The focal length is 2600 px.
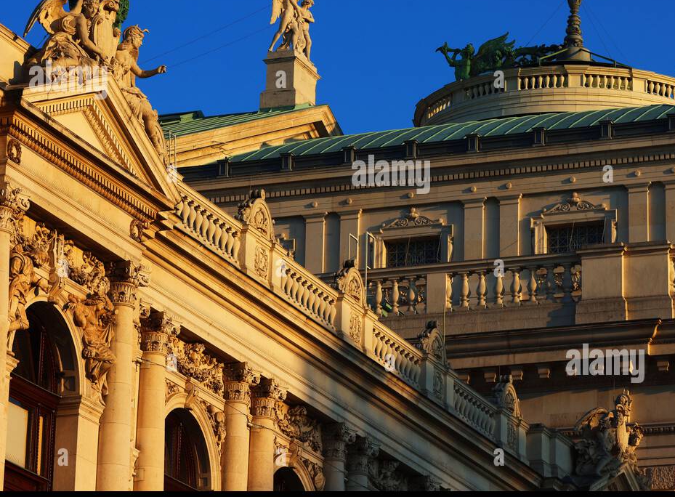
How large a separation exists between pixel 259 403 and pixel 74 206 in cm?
799

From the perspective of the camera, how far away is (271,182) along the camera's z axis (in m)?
69.3

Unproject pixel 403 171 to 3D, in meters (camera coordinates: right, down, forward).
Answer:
(1.74, -2.01, 68.21)

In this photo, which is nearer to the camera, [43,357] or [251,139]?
[43,357]

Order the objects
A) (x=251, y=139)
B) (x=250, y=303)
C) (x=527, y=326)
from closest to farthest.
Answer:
(x=250, y=303), (x=527, y=326), (x=251, y=139)

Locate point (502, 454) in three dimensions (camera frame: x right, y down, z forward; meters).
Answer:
(3.39, 4.24, 53.48)

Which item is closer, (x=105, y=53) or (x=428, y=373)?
(x=105, y=53)

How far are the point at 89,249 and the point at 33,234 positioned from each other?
1487mm

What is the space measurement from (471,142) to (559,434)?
518 inches

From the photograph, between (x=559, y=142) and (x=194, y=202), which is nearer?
(x=194, y=202)

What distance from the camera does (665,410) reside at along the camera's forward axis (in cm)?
5920

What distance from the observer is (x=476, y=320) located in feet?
200

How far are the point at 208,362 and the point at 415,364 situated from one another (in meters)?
8.49

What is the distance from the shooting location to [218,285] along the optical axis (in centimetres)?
4347

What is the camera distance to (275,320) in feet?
149

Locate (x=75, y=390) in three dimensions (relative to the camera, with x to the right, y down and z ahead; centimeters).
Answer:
(-393, 213, 3916)

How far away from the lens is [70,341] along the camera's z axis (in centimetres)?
3915

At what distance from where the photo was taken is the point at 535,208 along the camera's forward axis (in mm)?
66839

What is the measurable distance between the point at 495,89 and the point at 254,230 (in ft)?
100

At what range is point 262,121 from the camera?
247 feet

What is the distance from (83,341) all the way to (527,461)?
58.5ft

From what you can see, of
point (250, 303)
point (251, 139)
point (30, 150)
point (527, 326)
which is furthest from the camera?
point (251, 139)

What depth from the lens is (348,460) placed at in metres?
48.6
